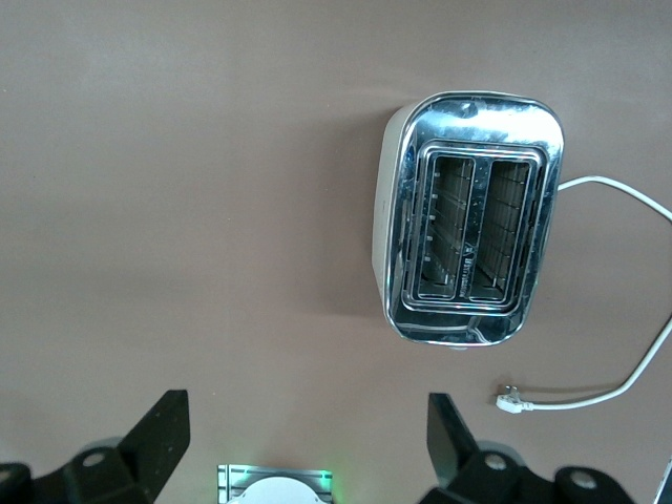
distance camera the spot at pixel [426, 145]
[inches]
Approximately 14.2 in.
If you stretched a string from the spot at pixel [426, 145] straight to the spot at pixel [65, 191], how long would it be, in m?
It's about 0.491 m.
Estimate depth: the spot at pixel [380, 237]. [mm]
About 457 mm from the camera.
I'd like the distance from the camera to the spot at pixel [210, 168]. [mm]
It's 544 mm away.
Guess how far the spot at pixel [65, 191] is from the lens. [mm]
Maybe 551 mm.
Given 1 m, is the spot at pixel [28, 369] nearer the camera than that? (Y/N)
Y
